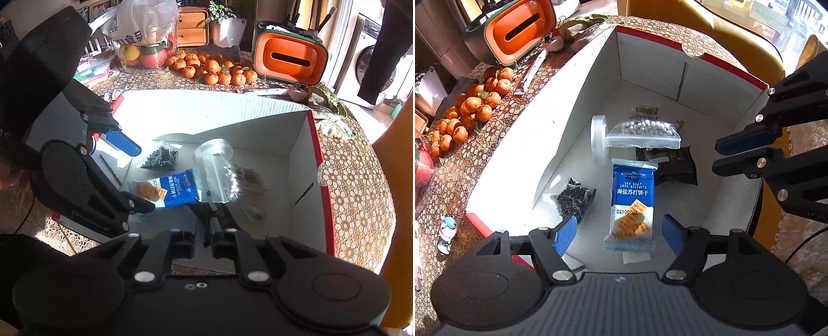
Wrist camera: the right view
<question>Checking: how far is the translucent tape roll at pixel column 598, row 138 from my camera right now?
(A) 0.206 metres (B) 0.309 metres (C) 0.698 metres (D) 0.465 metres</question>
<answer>A</answer>
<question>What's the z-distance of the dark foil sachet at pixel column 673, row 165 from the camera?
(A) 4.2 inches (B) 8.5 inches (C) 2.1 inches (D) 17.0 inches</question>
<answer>B</answer>
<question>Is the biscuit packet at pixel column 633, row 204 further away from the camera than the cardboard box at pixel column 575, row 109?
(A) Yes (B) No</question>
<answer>B</answer>
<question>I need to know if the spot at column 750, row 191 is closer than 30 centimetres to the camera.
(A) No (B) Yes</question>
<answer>B</answer>
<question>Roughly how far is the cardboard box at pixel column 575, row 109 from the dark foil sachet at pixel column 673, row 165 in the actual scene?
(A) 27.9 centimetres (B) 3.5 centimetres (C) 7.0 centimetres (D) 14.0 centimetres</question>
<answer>D</answer>
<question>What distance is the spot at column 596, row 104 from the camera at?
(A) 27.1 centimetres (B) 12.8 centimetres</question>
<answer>A</answer>
